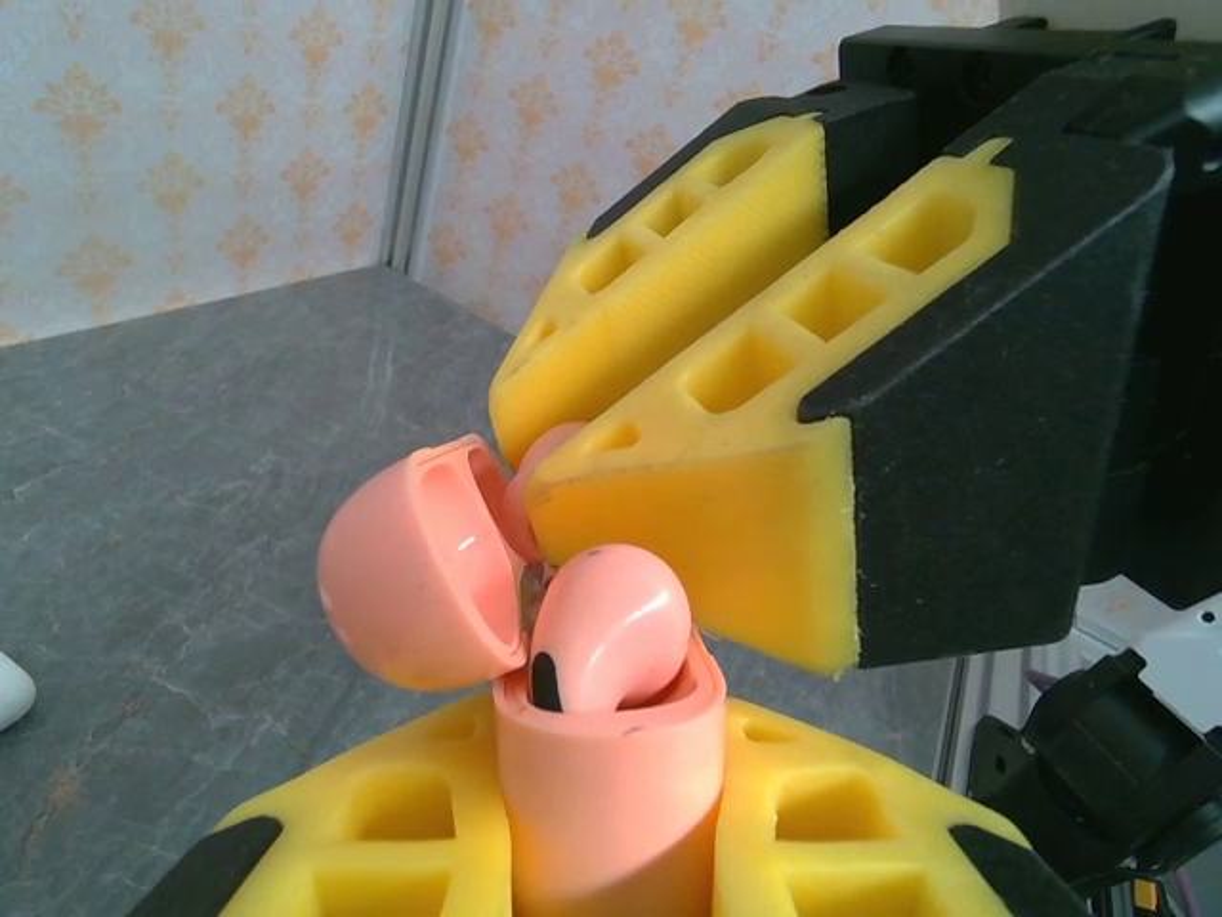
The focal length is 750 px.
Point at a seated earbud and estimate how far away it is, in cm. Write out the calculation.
Location: (613, 629)
Endpoints: (535, 628), (690, 628)
Size in the image = 690 - 535 = 155 px
Real size ≈ 1.5 cm
Depth = focal length * real size / size in the image = 750 * 1.5 / 155 = 7.3 cm
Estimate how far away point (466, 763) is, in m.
0.07
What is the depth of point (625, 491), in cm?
8.1
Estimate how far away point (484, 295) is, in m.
0.88
